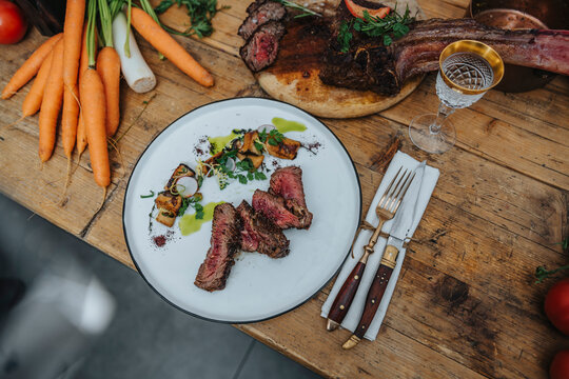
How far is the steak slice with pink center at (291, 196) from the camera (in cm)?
48.5
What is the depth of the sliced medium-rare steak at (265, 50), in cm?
56.3
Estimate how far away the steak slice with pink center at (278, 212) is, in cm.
47.9
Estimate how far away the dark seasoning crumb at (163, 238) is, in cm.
48.8
